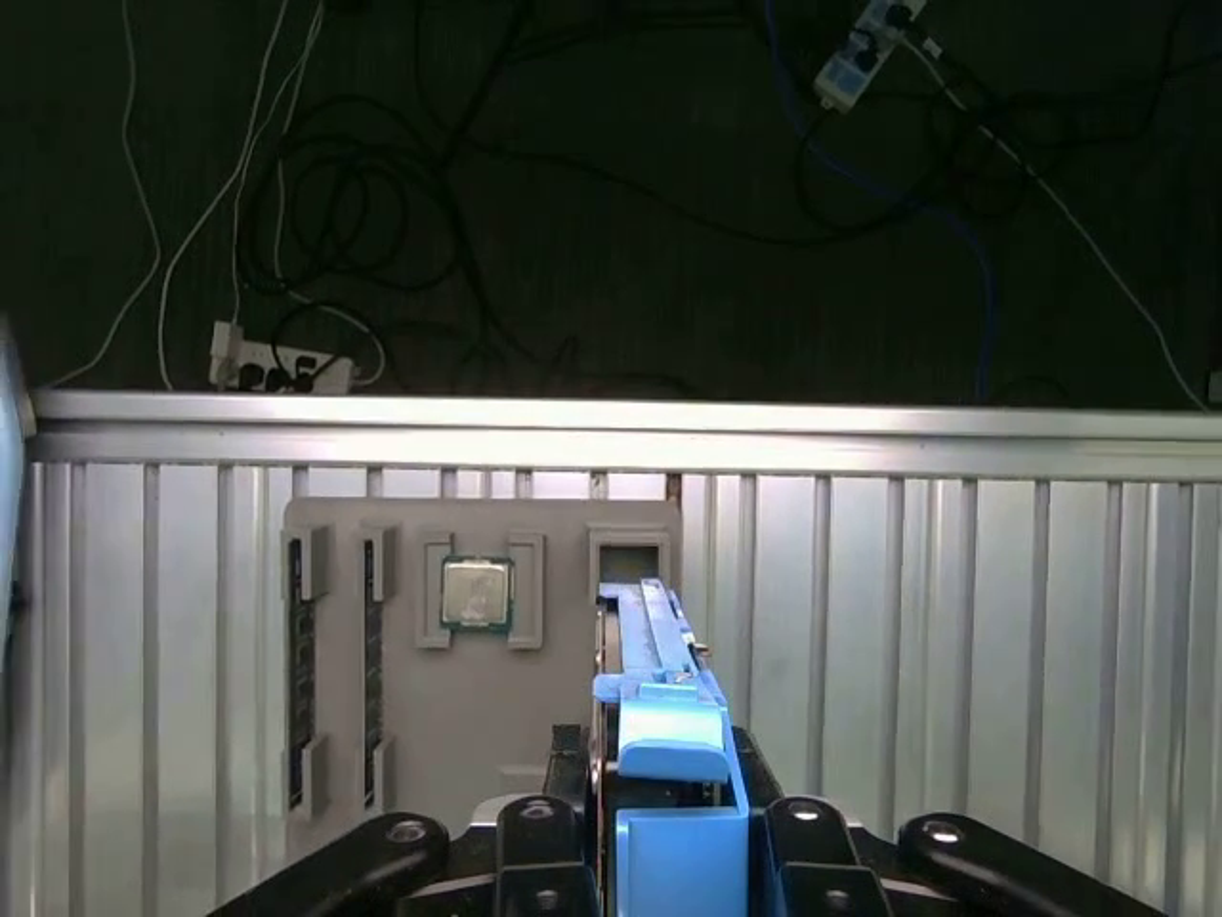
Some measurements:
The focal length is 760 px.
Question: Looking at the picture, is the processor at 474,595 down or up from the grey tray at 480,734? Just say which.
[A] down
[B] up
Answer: B

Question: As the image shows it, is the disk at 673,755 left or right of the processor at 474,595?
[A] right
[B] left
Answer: A

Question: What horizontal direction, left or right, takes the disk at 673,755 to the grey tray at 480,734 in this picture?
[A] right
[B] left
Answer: B

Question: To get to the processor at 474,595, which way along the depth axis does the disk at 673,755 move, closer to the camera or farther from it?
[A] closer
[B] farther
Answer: B

